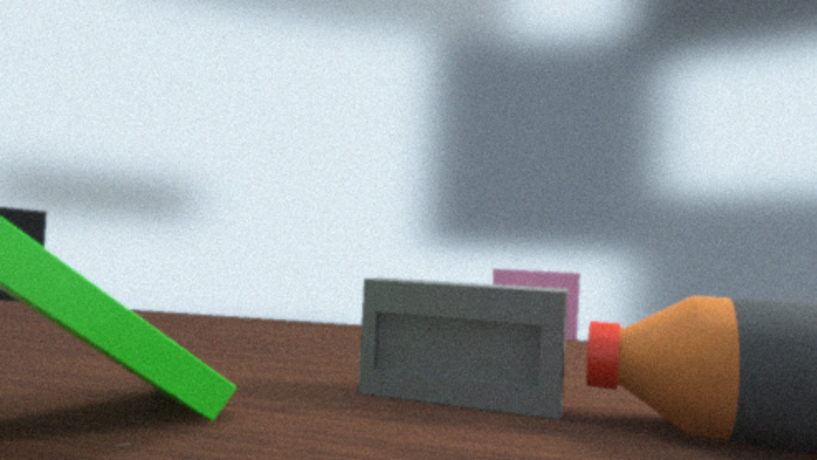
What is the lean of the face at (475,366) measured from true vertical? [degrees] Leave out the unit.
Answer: 0
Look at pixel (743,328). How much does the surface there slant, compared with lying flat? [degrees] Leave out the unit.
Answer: 48
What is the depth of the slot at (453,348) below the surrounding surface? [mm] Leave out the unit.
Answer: 5
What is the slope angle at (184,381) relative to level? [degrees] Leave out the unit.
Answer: 90
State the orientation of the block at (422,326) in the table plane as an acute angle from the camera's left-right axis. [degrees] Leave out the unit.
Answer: 18
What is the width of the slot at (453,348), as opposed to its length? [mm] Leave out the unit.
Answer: 29
